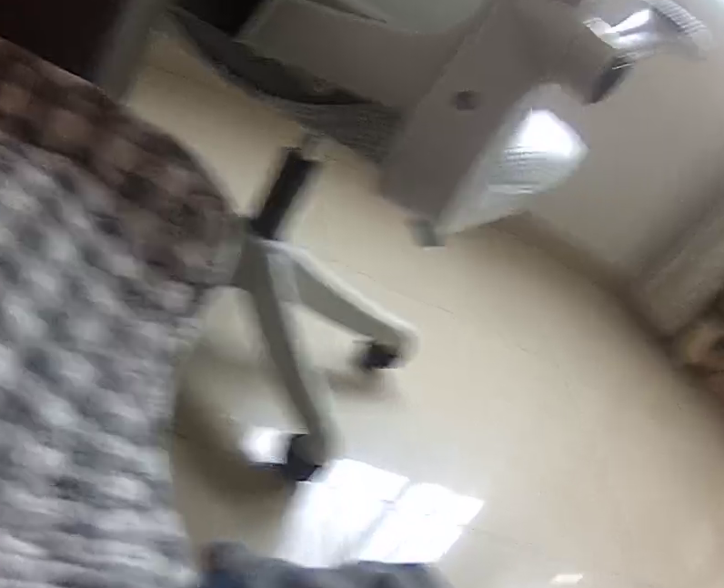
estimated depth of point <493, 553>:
89.8 cm.
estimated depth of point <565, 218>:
219.3 cm.
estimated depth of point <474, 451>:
107.9 cm.
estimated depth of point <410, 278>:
148.5 cm.
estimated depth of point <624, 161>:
209.4 cm.
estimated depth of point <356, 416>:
98.0 cm.
